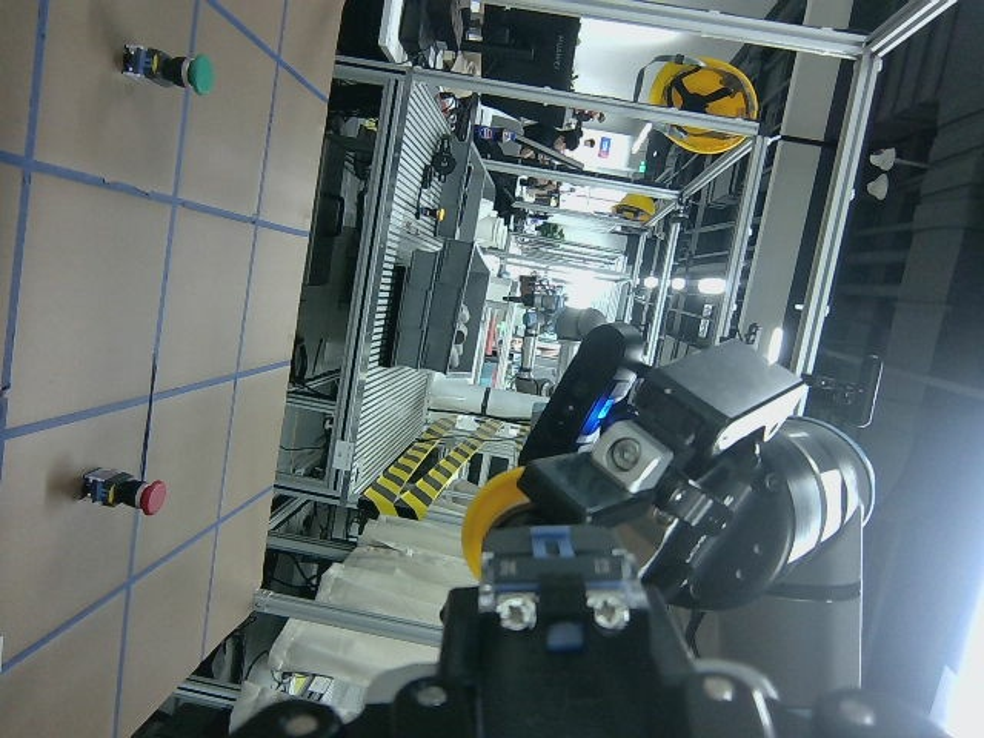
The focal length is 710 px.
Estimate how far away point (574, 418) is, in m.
0.33
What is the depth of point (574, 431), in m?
0.33
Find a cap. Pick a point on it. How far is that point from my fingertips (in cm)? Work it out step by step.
Where the fingertips would meet: at (551, 627), depth ~ 16.0 cm
Cap: at (200, 69), depth ~ 71.1 cm
Ahead = object depth - fingertip depth = 71.1 - 16.0 = 55.1 cm
Right of the fingertips ~ -30.8 cm
Down from the fingertips ~ -35.9 cm
Distance = sqrt(ahead**2 + right**2 + down**2) = sqrt(55.1**2 + (-30.8)**2 + (-35.9)**2) = 72.6 cm
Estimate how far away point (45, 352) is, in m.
0.67
